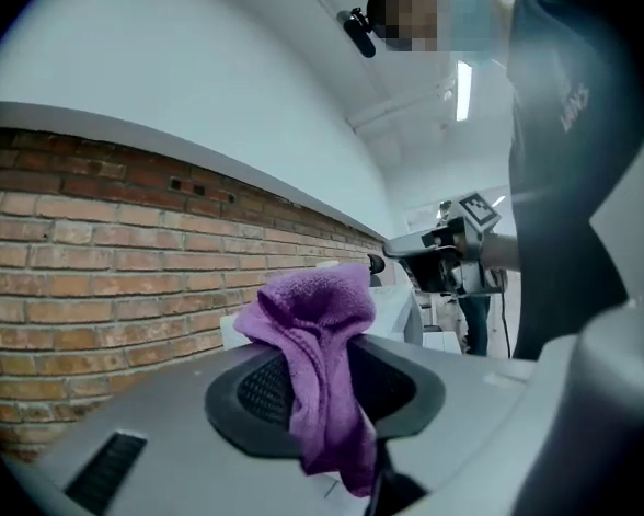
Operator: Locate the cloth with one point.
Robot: x=322, y=357
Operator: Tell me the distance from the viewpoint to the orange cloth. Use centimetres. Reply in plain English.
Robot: This photo doesn't show any orange cloth.
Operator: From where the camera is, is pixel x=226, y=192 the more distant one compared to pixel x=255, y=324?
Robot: yes
